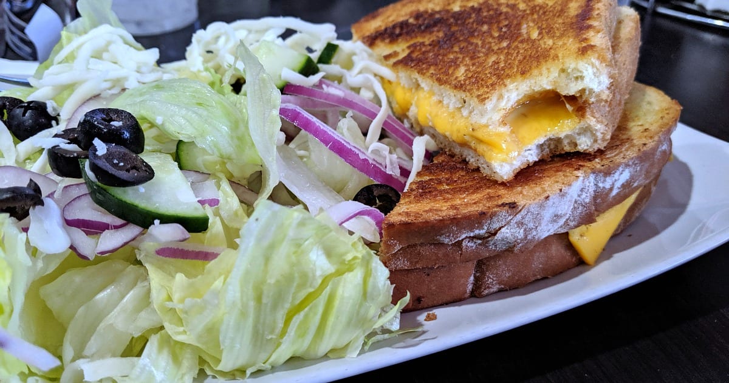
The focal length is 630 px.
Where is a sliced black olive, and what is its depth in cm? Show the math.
Pixel: (110, 129)
Endpoints: (79, 124), (143, 134)
Size in the image = sqrt((143 - 79)^2 + (134 - 124)^2) = 65 px
Physical size: about 2.1 cm
Distance from the camera = focal length * physical size / size in the image = 630 * 2.1 / 65 = 20.4 cm
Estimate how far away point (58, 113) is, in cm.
25.2
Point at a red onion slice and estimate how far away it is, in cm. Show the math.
Pixel: (359, 109)
Endpoints: (288, 84), (413, 136)
Size in the image = sqrt((413 - 288)^2 + (136 - 84)^2) = 135 px
Physical size: about 5.7 cm
Distance from the camera = focal length * physical size / size in the image = 630 * 5.7 / 135 = 26.6 cm
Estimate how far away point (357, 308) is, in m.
0.181
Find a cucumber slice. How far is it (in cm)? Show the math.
Pixel: (152, 197)
Endpoints: (87, 185), (203, 208)
Size in the image = sqrt((203 - 87)^2 + (208 - 185)^2) = 118 px
Physical size: about 3.6 cm
Distance from the camera = focal length * physical size / size in the image = 630 * 3.6 / 118 = 19.2 cm
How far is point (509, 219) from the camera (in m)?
0.202
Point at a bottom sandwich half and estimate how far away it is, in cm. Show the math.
Pixel: (524, 212)
Endpoints: (390, 273), (670, 146)
Size in the image = sqrt((670 - 390)^2 + (273 - 146)^2) = 307 px
Physical size: about 10.4 cm
Distance from the camera = focal length * physical size / size in the image = 630 * 10.4 / 307 = 21.3 cm
